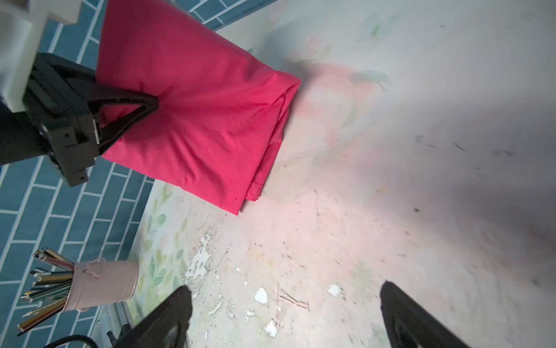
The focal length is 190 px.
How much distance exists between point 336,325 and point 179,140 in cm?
25.5

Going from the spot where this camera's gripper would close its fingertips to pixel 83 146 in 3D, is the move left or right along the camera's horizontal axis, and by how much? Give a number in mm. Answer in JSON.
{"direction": "left", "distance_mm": 139}

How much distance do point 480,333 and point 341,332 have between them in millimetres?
103

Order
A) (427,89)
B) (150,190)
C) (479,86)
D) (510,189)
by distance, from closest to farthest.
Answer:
(510,189)
(479,86)
(427,89)
(150,190)

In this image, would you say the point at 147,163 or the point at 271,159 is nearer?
the point at 147,163

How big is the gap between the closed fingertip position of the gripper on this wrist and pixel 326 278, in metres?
0.130

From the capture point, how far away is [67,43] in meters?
0.423

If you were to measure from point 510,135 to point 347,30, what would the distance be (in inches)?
8.41

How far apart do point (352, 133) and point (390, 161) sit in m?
0.053

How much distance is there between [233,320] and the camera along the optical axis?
26.8cm

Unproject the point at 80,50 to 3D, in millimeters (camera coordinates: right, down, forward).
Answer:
(-451, -274, 439)

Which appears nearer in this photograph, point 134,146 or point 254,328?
point 134,146

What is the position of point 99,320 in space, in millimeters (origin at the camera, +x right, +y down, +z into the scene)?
(-529, 377, 562)

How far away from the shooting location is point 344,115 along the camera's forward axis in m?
0.238

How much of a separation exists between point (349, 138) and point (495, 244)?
0.145m

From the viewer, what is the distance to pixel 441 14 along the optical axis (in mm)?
198

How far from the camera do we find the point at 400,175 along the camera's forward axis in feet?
0.613

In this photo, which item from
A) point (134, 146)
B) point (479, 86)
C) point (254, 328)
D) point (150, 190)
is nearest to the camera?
point (479, 86)

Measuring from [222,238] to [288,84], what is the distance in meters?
0.240

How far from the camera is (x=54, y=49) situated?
1.355 feet

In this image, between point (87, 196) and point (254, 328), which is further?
point (87, 196)

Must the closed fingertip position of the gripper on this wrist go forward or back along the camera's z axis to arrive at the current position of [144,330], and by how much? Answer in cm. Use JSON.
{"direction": "back", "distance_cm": 2.8}

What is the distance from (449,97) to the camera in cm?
17.8

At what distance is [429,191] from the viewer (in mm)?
170

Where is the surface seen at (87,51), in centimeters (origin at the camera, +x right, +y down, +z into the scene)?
(-44.6, -27.8, 44.8)

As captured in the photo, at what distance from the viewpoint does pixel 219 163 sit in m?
0.263

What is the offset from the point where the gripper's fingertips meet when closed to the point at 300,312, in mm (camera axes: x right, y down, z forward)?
(21, 84, 120)
